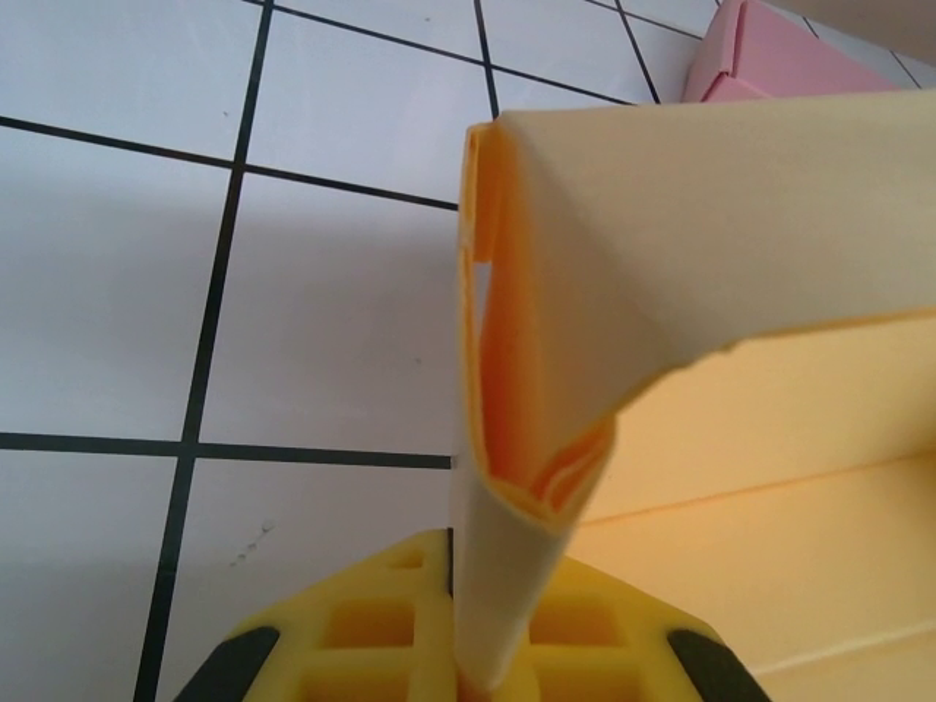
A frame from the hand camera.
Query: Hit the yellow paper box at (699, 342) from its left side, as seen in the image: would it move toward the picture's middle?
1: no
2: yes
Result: 1
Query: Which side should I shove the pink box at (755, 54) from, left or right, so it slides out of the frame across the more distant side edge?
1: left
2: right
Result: 2
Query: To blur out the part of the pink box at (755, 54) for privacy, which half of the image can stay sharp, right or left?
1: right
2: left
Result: 2
